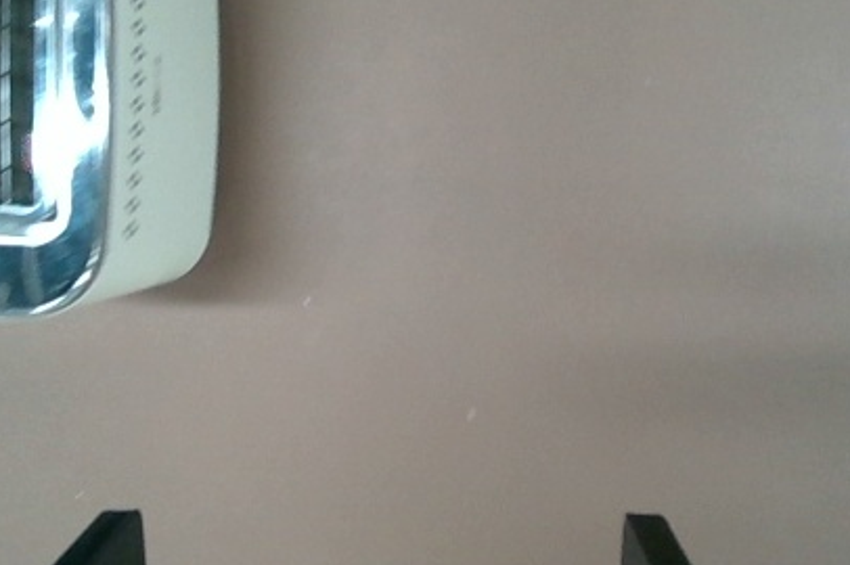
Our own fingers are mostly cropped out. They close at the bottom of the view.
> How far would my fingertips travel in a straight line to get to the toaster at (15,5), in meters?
0.38 meters
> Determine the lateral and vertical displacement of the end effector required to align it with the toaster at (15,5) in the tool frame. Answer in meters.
0.21 meters left, then 0.17 meters up
